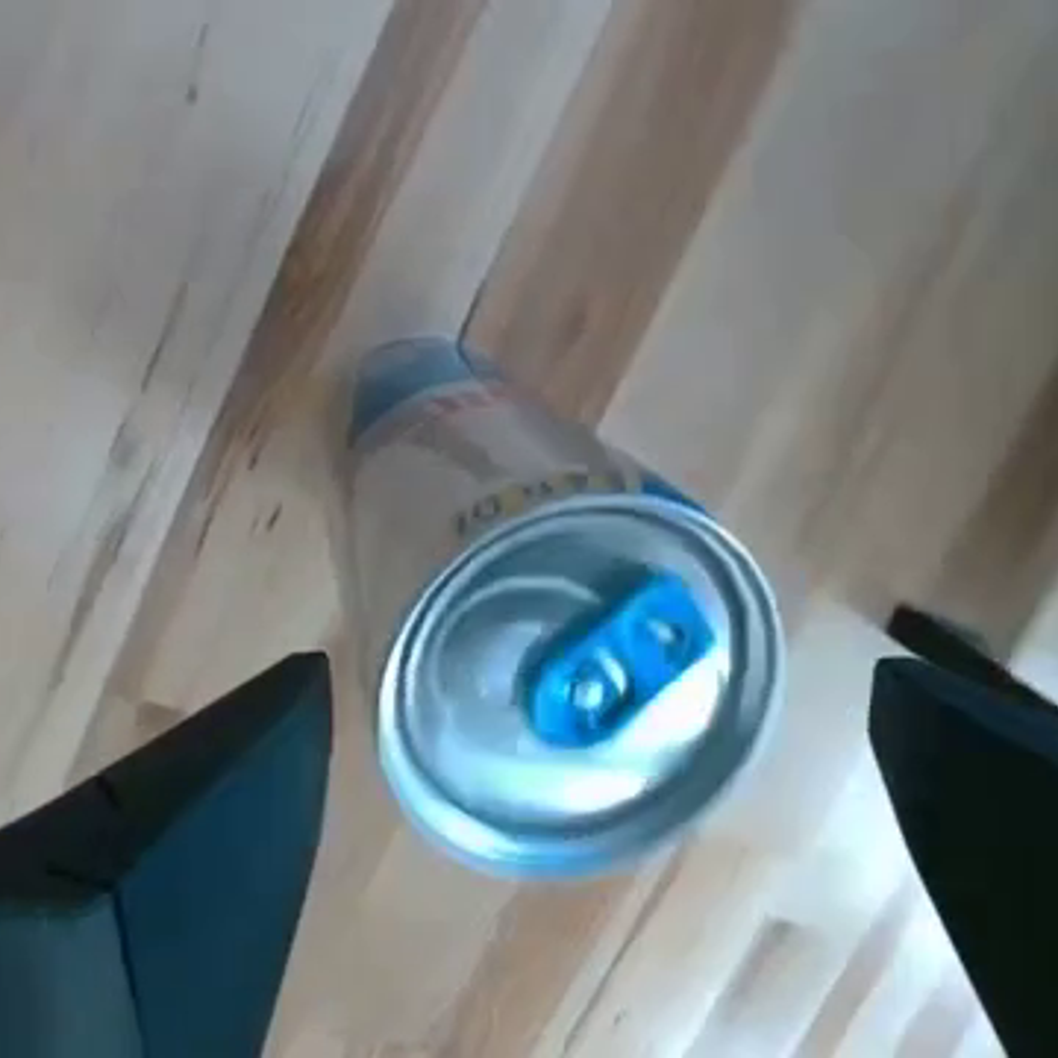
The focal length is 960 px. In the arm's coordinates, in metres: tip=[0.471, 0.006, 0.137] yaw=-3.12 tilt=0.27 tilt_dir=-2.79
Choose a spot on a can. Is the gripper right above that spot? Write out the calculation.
Can: pixel (559, 603)
Going straight down, the gripper lands at: (577, 637)
Offset right in the picture ≈ -0.001 m
Offset up in the picture ≈ 0.003 m
Picture right, in the arm's axes = (cos(yaw), sin(yaw)) = (cos(-3.12), sin(-3.12)) = (-1.000, -0.022)
Picture up, in the arm's axes = (-sin(yaw), cos(yaw)) = (0.022, -1.000)
Move = offset right × picture right + offset up × picture up = -0.001 × (-1.000, -0.022) + 0.003 × (0.022, -1.000) = (0.001, -0.003) m
New position = tip + move = (0.471, 0.006) + (0.001, -0.003) = (0.472, 0.003) m
Distance to move = √(0.001² + (-0.003)²) = 0.003 m
Lined up (within 0.02 m)? 0.003 < 0.02, so yes
